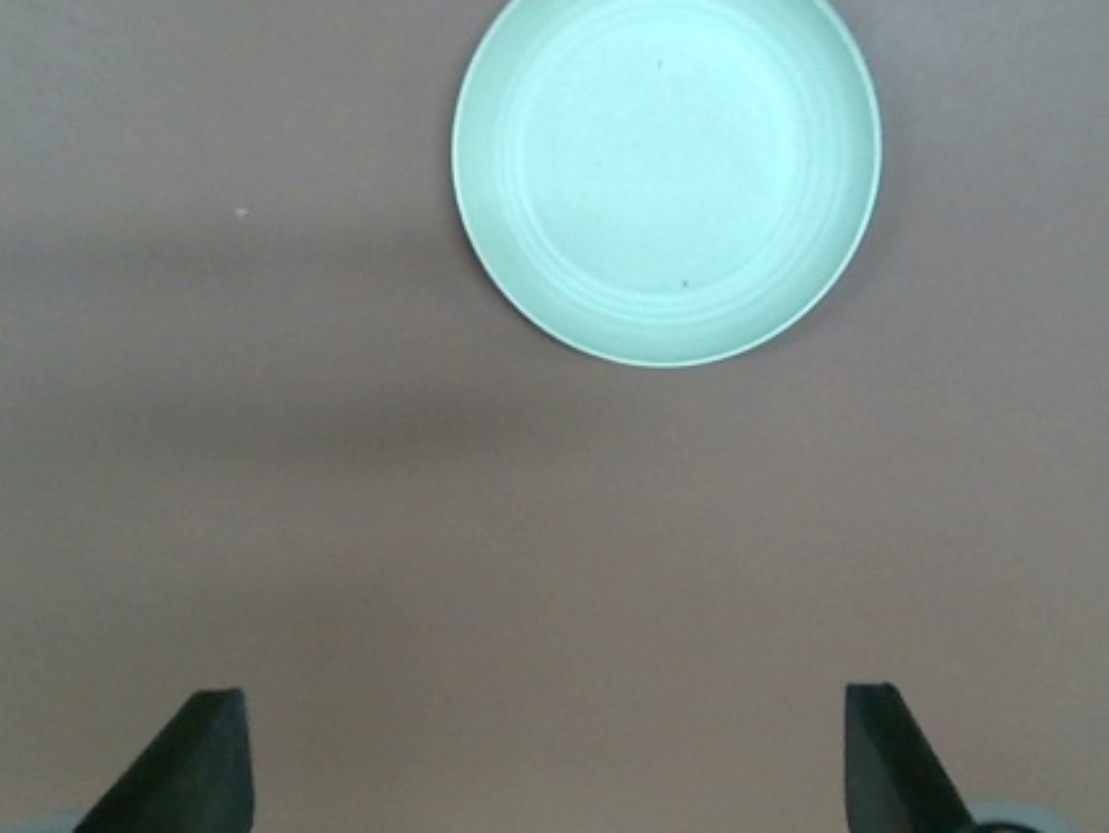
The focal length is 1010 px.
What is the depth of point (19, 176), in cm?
56.0
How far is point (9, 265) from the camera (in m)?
0.571
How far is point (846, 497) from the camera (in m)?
0.590
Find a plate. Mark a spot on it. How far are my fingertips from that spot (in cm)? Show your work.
Where the fingertips would meet: at (548, 706), depth ≈ 16.4 cm
Plate: at (669, 126), depth ≈ 54.4 cm
Forward = object depth − fingertip depth = 54.4 − 16.4 = 38.0 cm
Right of the fingertips ≈ 4.0 cm
Down from the fingertips ≈ -17.4 cm
Straight-line distance = √(forward² + right² + down²) = √(38.0² + 4.0² + (-17.4)²) = 42.0 cm
